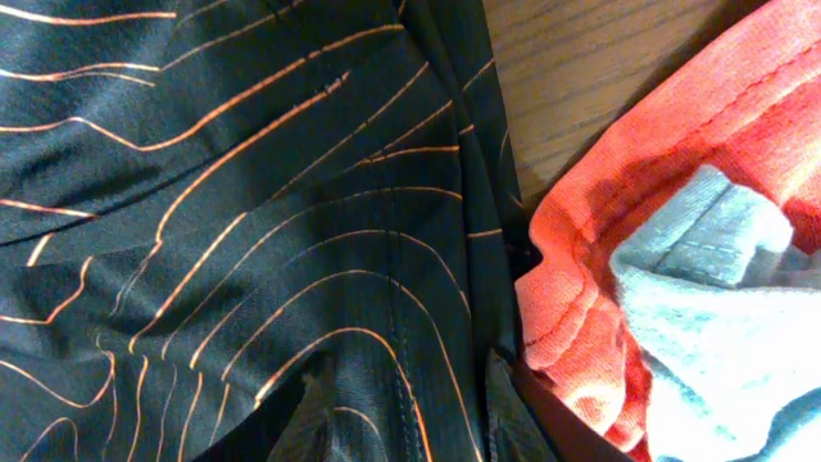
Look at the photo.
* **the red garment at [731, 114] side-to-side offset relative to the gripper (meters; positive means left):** -0.07
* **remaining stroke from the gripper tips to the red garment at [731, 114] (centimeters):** 2
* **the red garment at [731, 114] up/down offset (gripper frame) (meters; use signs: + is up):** 0.06
